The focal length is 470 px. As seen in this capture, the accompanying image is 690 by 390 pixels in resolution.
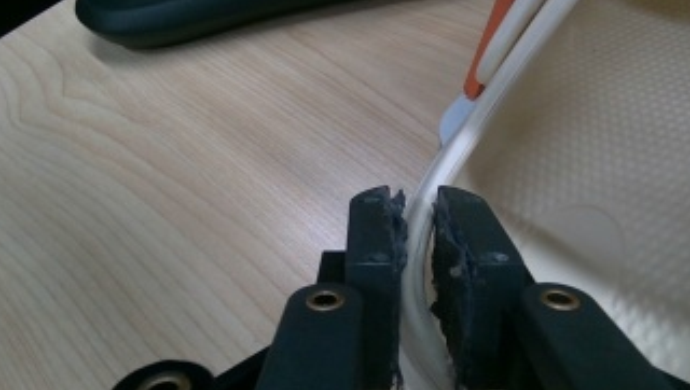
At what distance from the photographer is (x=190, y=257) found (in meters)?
0.19

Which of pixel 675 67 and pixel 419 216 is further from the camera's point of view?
pixel 675 67

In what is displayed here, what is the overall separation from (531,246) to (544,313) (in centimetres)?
7.7

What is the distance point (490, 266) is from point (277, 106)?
174mm

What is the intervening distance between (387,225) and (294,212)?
0.351 feet

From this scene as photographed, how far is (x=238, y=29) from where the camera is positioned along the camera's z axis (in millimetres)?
269

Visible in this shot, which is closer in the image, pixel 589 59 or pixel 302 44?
pixel 589 59

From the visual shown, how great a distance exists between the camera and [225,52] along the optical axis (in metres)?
0.26

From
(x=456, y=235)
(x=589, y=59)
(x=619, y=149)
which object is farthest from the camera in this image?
(x=589, y=59)

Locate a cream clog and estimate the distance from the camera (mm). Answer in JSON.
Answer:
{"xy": [663, 160], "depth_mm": 150}

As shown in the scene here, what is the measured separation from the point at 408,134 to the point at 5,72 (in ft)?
0.82

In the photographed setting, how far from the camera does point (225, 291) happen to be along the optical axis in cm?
17.8

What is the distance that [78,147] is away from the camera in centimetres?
24.0

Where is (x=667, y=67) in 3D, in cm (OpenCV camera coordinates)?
(12.3, -4.9, 17.0)

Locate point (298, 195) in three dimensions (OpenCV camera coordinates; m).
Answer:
(-0.019, 0.000, 0.196)

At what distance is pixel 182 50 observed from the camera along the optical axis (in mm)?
268

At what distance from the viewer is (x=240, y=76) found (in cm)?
24.6

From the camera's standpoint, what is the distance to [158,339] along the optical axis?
17.3 cm
